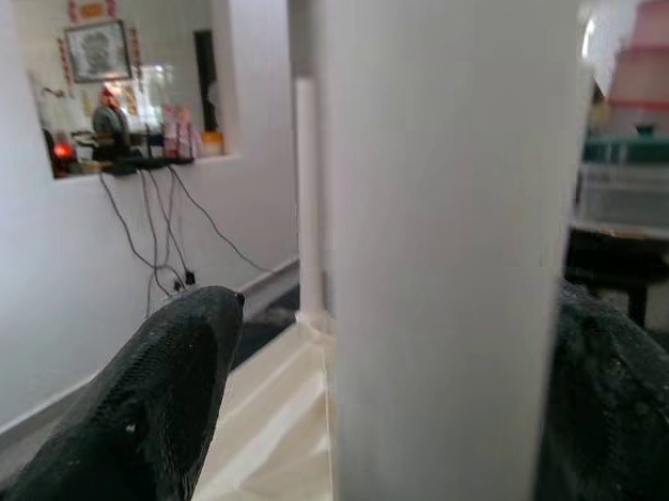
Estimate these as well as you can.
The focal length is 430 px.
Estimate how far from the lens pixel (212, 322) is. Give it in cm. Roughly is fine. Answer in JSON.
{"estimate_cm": 8}
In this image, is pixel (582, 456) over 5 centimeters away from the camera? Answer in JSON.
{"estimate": true}
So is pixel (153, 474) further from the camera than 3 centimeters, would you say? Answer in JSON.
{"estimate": true}
